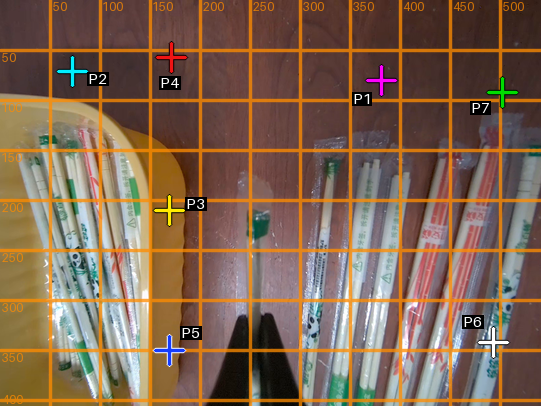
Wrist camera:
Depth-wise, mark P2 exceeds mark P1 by 23 mm.
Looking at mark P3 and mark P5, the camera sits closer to mark P3.
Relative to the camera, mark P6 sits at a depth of 155 mm.
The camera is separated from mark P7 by 141 mm.
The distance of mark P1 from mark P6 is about 174 mm.
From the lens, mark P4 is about 161 mm away.
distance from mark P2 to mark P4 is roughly 84 mm
